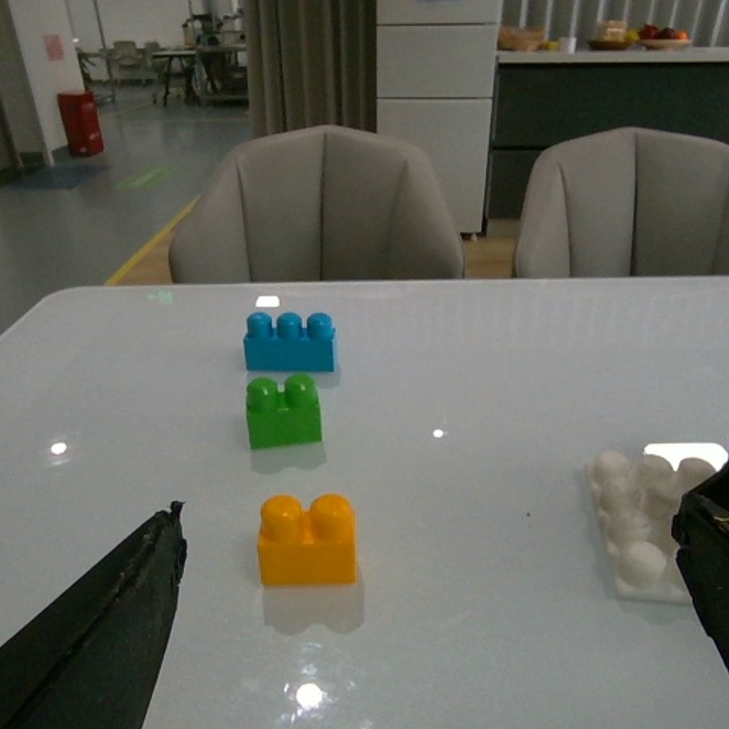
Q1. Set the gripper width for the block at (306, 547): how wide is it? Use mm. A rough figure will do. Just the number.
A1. 61

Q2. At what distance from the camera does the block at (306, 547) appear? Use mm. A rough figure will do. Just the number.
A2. 384

